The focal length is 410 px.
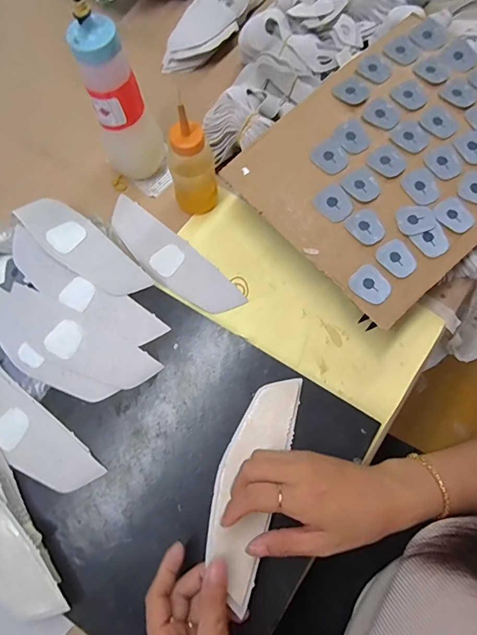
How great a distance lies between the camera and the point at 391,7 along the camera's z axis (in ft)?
1.77

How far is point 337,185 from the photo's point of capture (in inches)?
16.99

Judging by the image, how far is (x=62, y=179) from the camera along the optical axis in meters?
0.52

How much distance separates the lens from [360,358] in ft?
1.46

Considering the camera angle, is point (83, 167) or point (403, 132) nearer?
point (403, 132)

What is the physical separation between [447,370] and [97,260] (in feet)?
3.54

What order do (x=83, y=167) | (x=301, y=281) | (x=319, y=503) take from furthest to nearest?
(x=83, y=167) → (x=301, y=281) → (x=319, y=503)

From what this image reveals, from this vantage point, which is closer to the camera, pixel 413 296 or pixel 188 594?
pixel 188 594

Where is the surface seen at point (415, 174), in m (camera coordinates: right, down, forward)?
(0.188, -0.152, 0.433)

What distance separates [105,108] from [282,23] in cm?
27.5

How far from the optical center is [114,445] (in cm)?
40.3

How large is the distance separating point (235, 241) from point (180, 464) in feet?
0.84

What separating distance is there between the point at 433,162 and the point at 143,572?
499 millimetres

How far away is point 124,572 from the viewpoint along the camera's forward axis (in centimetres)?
37.1

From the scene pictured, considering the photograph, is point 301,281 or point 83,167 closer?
point 301,281

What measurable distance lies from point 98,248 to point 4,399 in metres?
0.18

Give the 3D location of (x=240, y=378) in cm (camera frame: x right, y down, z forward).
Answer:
(0.2, 6.3, 42.0)

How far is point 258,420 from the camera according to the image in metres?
0.40

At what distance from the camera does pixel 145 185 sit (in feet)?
1.70

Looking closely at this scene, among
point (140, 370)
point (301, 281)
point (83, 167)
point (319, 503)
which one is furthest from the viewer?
point (83, 167)

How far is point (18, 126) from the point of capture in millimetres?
554

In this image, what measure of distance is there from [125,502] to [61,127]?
0.47m

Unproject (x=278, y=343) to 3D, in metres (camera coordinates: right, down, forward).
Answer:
(0.044, 0.029, 0.452)
